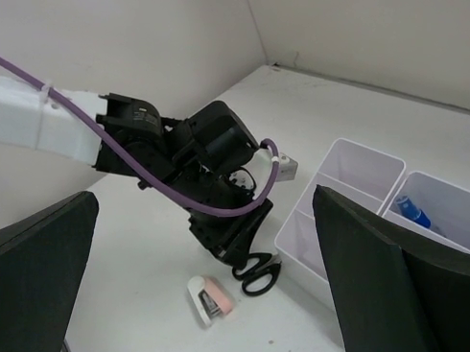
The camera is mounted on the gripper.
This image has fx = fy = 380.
Q1. Taking the blue-capped glue bottle as the fixed target, in which direction, right or left, must the stapler travel within the frame?
A1. Right.

Q2. In the wrist camera image, does the blue-capped glue bottle need to be moved right or left to be at the scissors?
A2. Left.

Q3. Using the blue-capped glue bottle as the anchor, which vertical direction in the image is the stapler? Answer up or down.
A3. Down.

Q4. If the camera-carrying gripper advances 10 cm, do the fingertips travel past the point even with the stapler?
A4. Yes.

Q5. Image question: is the blue-capped glue bottle up or down from the scissors?
A5. Up.

